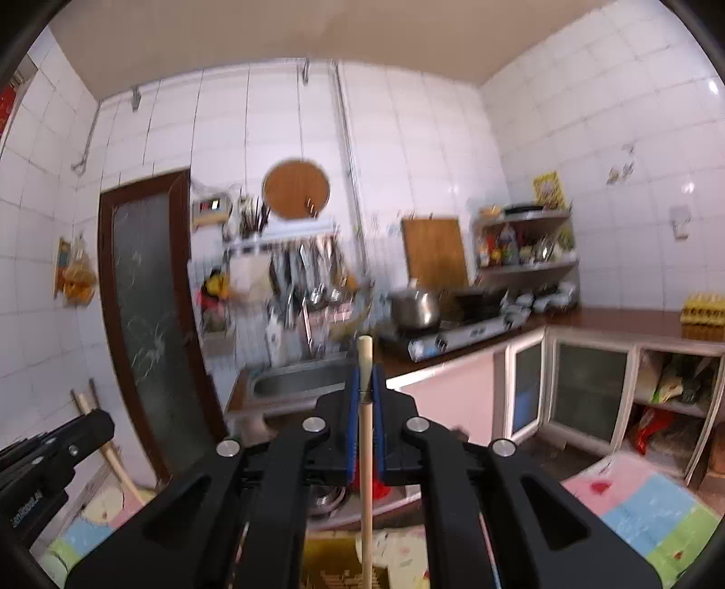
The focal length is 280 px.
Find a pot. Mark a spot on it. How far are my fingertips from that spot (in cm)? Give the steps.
Where the fingertips would meet: pixel (365, 374), depth ≈ 12.9 cm
Pot: pixel (413, 307), depth ≈ 122.1 cm
Forward = object depth - fingertip depth = 122.1 - 12.9 = 109.2 cm
Right of the fingertips ≈ 22.2 cm
Down from the fingertips ≈ 0.8 cm
Total distance = √(forward² + right² + down²) = √(109.2² + 22.2² + 0.8²) = 111.4 cm
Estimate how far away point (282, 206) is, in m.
1.385
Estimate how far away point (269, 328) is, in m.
1.336
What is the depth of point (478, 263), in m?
1.798
